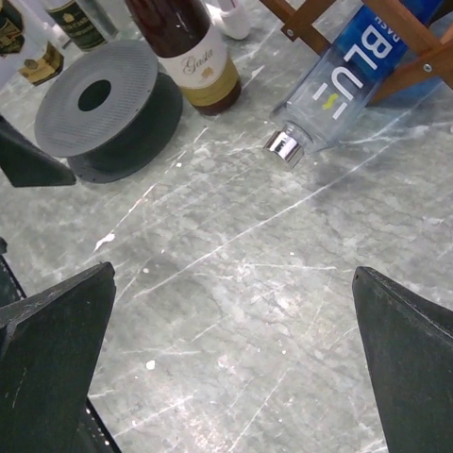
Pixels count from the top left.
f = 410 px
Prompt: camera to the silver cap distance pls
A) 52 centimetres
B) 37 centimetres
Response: B)

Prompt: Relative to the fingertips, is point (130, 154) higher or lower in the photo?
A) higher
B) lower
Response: A)

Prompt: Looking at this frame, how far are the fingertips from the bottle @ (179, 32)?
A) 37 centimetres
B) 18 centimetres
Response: A)

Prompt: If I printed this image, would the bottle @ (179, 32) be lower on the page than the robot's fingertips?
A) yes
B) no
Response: B)

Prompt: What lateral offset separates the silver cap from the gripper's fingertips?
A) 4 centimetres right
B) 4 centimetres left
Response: A)

